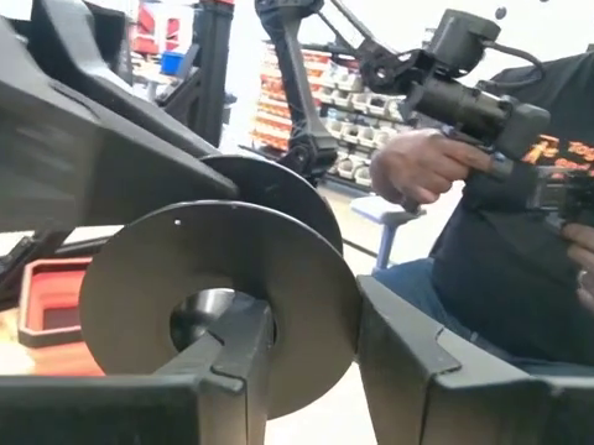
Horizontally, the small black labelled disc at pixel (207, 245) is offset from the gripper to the left.
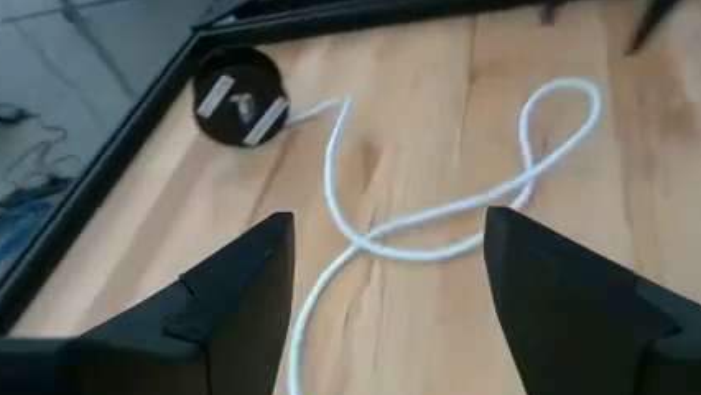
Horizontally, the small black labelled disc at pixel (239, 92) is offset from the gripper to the left.
